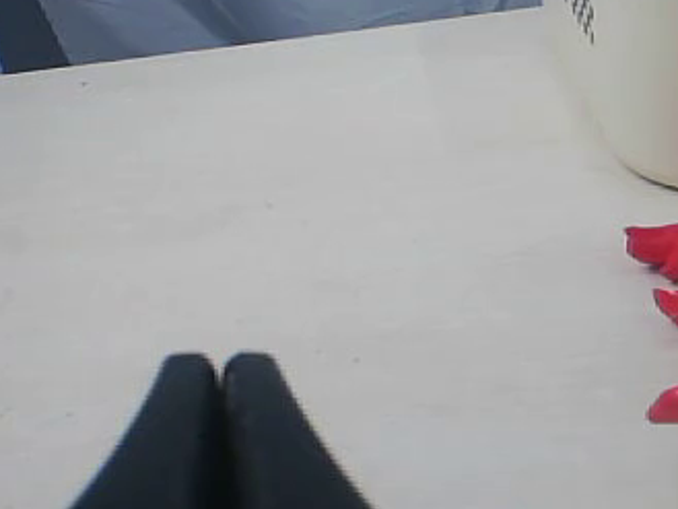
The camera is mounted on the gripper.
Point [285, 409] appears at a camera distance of 0.102 m.
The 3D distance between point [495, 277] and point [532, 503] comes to 0.121 m.
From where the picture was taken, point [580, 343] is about 0.412 m away.
